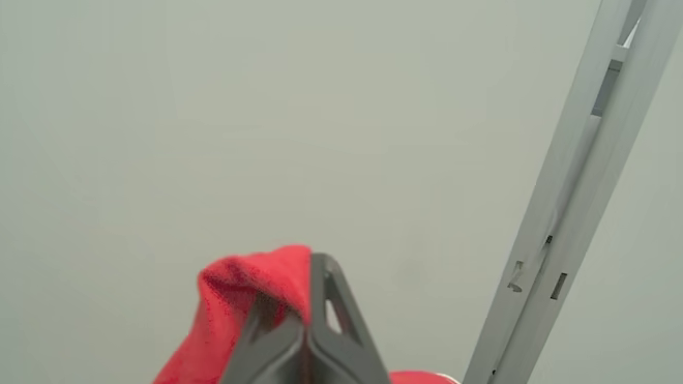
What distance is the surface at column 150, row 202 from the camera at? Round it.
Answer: about 23 in
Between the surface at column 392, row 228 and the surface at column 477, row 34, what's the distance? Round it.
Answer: about 9 in
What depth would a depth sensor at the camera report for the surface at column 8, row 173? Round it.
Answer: about 23 in
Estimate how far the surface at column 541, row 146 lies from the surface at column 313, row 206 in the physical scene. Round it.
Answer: about 10 in
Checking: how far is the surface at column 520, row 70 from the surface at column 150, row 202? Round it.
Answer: about 17 in
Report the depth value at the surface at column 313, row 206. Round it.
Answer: about 24 in
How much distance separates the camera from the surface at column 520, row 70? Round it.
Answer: about 23 in
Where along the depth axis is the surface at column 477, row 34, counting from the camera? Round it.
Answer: about 22 in
